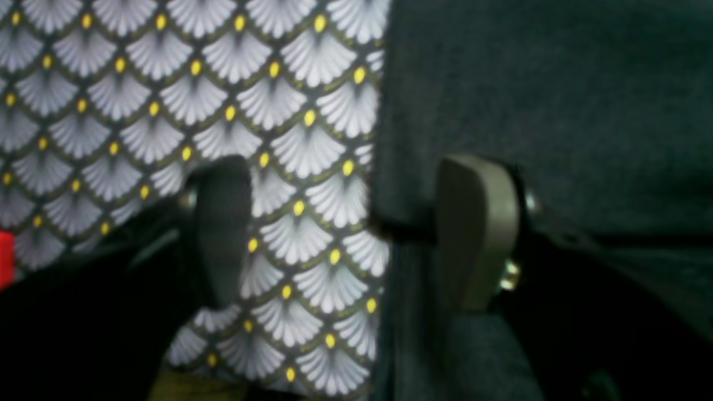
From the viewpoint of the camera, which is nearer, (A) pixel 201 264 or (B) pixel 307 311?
(A) pixel 201 264

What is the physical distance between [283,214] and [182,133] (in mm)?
61

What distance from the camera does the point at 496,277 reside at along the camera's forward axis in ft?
0.268

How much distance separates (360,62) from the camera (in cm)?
15.7

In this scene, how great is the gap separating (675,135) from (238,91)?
0.177m

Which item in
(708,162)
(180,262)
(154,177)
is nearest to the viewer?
(180,262)

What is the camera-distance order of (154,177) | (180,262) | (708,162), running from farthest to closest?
(154,177)
(708,162)
(180,262)

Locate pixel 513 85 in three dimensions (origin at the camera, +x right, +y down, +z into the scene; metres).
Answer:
(0.062, -0.046, 0.149)

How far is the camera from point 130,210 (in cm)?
17.6

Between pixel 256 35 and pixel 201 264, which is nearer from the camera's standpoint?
pixel 201 264

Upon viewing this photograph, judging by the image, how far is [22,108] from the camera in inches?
7.13

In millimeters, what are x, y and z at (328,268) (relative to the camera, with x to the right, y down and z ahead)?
(-12, 31, 165)

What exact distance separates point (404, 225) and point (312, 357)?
2.95 inches

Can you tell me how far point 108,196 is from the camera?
6.99 inches

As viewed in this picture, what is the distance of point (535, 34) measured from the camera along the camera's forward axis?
0.482ft

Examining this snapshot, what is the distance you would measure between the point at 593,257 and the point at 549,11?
120 millimetres

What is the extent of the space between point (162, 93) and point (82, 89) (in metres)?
0.044

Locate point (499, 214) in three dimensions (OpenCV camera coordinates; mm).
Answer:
(29, 3, 76)

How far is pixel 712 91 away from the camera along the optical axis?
0.140 meters

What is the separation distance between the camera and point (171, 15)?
168mm

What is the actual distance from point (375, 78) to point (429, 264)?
0.267 feet

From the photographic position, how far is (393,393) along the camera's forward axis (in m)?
0.162

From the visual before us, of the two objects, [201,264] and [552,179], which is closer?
[201,264]
